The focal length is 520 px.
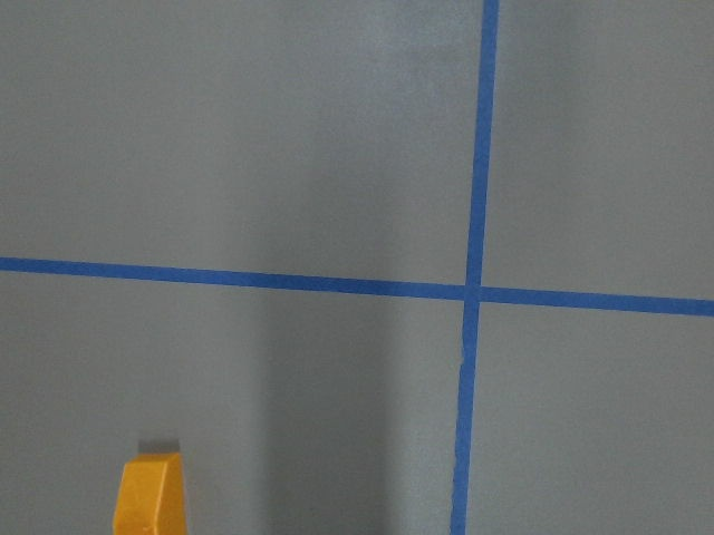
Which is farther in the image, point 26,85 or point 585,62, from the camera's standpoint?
point 26,85

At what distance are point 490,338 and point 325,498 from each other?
6.13 inches

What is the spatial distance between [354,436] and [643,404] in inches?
7.29

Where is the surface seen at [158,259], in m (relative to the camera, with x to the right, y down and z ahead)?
(-0.141, -0.005, 0.364)

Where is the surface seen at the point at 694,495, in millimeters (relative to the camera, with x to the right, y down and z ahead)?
(209, 143, 319)

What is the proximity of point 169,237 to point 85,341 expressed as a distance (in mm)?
99

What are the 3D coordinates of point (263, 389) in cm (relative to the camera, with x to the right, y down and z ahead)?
(-6.5, 8.5, 35.5)

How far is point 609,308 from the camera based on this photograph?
1.066 ft

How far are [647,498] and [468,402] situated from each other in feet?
0.410

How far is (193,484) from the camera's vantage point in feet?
1.187

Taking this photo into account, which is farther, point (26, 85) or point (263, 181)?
point (26, 85)

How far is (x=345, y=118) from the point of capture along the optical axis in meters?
0.346

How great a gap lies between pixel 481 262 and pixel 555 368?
0.269 ft

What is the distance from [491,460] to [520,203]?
0.168m

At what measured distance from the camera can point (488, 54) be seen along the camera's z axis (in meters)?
0.334

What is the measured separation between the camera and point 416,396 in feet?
1.120

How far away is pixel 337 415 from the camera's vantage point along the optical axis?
348 mm

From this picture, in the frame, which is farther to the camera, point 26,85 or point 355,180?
point 26,85

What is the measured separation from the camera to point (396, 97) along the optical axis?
1.121 ft

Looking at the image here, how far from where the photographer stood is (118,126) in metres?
0.367

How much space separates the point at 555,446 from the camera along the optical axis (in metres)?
0.330
